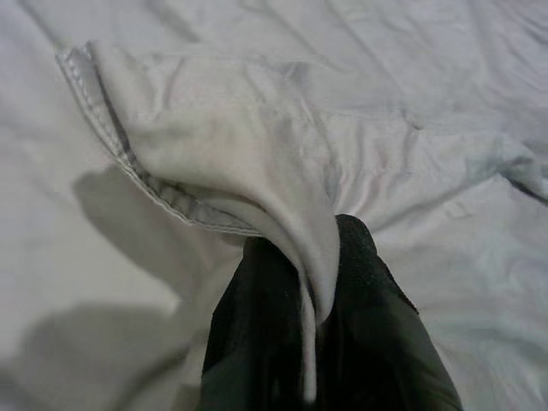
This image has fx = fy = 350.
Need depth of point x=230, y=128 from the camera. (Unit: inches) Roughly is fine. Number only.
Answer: 3
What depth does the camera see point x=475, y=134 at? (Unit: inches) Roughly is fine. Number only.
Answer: 8
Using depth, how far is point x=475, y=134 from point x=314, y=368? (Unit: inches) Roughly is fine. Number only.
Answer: 8
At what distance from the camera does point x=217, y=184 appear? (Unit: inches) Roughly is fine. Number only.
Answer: 3
